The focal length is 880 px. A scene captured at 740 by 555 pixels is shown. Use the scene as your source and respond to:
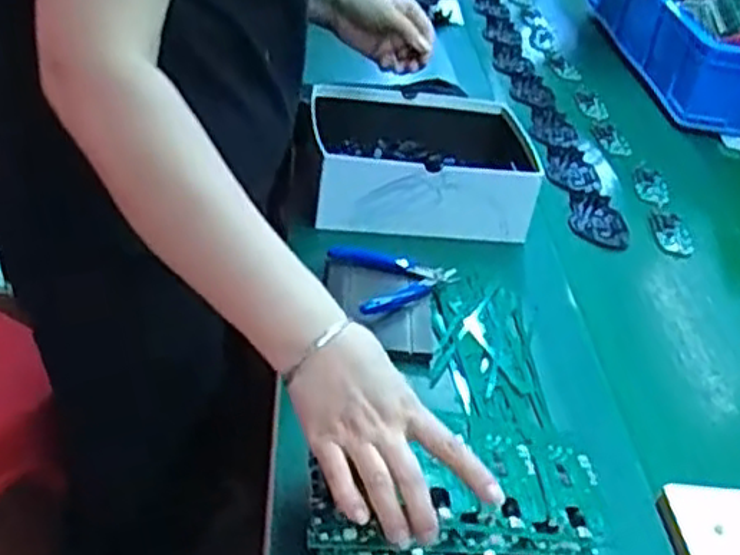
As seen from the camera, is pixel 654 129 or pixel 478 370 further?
pixel 654 129

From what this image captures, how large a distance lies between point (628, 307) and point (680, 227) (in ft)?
0.749

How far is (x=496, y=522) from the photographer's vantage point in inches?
22.24

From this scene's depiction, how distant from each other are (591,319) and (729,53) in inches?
26.22

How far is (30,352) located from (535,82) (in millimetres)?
881

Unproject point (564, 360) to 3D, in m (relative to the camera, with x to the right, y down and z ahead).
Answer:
(0.184, 0.079, 0.821)

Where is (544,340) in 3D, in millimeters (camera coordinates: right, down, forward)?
(168, 61, 839)

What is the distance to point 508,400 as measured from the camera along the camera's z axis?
0.763m

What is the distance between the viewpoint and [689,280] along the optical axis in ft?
3.274

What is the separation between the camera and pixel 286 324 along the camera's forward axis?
55.1cm

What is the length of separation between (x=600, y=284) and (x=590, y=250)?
0.220ft

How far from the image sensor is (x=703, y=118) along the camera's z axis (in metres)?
1.384

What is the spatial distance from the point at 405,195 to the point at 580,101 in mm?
596

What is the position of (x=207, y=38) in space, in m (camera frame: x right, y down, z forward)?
(-0.124, -0.183, 0.676)

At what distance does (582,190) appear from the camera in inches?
44.72

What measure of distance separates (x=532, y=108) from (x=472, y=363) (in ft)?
2.217

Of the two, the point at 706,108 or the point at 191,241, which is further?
the point at 706,108

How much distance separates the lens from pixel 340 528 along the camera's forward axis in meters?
0.567

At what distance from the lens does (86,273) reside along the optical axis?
102.3cm

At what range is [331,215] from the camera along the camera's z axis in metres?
0.931

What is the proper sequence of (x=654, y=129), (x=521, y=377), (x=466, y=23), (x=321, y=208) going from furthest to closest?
(x=466, y=23), (x=654, y=129), (x=321, y=208), (x=521, y=377)

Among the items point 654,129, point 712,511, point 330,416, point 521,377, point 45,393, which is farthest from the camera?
point 654,129

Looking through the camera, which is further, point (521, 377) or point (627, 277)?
point (627, 277)
